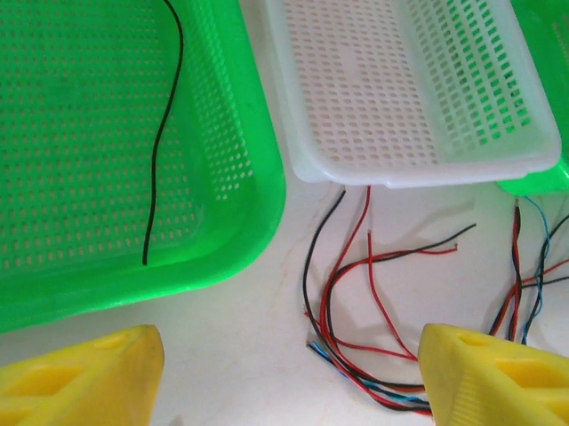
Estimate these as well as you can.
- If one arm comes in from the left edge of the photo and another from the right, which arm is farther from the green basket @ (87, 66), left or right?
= right
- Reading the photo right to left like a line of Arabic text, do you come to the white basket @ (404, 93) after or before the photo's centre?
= before
